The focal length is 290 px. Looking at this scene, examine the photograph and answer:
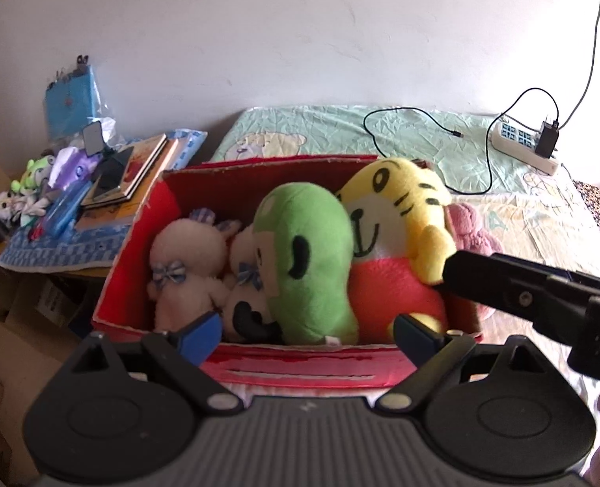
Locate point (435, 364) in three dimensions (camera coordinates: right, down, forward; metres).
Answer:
(0.037, 0.034, 0.070)

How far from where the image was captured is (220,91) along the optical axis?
0.641 m

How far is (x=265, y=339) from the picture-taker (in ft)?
0.648

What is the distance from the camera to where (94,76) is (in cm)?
57.5

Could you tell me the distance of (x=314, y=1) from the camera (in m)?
0.452

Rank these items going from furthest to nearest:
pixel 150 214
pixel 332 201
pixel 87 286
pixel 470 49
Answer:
1. pixel 87 286
2. pixel 470 49
3. pixel 150 214
4. pixel 332 201

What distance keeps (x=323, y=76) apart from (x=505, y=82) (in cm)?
45.0

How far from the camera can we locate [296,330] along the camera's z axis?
0.192 m

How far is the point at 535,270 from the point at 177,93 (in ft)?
2.635

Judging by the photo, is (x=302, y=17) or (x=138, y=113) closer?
(x=302, y=17)

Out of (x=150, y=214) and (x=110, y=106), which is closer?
(x=150, y=214)

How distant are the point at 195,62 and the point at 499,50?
717 millimetres

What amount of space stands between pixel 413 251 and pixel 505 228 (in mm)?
283

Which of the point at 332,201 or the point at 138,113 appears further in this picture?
the point at 138,113

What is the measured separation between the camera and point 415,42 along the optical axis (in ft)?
1.604

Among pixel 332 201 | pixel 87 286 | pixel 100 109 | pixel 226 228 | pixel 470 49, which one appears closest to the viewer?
pixel 332 201

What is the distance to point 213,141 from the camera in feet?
2.491

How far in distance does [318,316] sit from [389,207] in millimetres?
95

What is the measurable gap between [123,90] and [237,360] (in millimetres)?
810

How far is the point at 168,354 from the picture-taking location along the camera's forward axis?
80mm

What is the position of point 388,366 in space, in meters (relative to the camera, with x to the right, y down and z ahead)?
(0.064, 0.089, 0.193)

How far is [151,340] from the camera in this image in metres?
0.088

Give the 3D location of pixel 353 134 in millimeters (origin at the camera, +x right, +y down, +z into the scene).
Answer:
(104, -217, 549)
